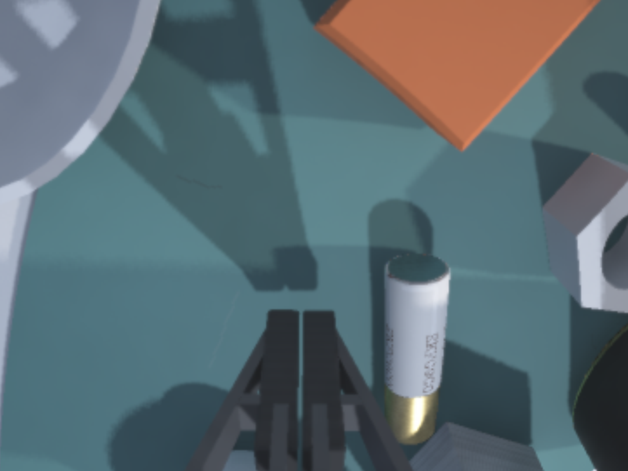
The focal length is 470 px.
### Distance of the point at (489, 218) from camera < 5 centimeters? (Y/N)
N.

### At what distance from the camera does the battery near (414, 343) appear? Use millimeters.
About 101 millimeters.

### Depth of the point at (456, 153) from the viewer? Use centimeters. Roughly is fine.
About 10 centimeters.

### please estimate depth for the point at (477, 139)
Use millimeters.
About 97 millimeters.

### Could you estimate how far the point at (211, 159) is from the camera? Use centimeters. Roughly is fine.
About 10 centimeters.

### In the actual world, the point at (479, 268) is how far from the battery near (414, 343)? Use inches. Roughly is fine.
About 1 inch.

